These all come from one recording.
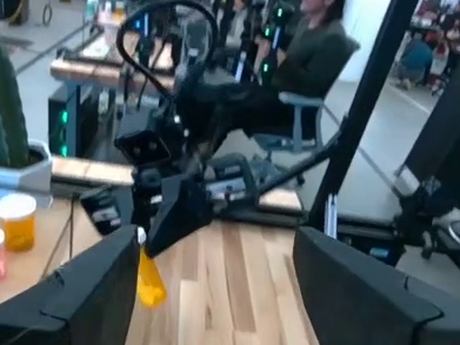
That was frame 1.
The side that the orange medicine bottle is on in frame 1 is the left.
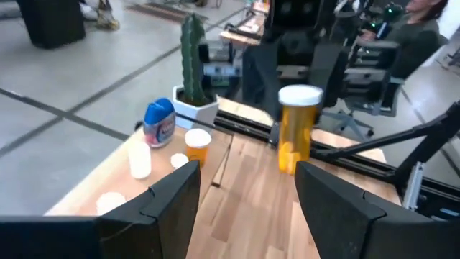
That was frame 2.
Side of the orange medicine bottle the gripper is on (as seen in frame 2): left
